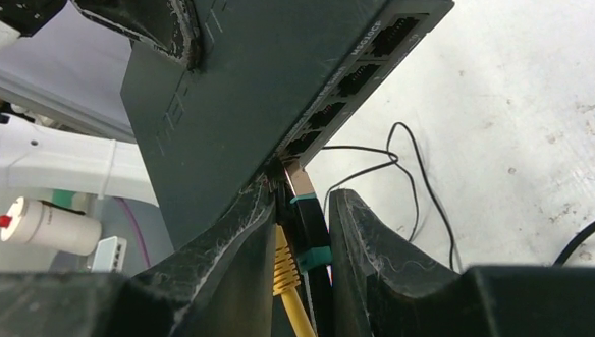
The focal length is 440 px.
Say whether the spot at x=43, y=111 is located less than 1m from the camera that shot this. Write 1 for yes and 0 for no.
1
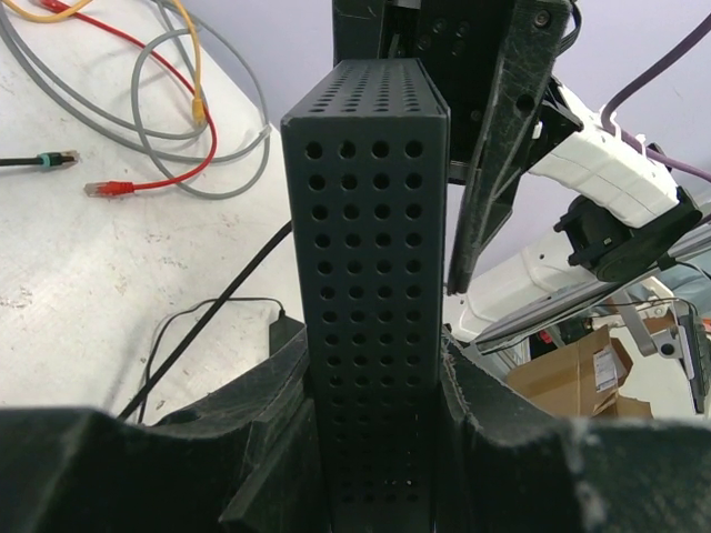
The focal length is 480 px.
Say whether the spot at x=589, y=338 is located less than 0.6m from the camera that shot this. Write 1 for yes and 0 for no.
0
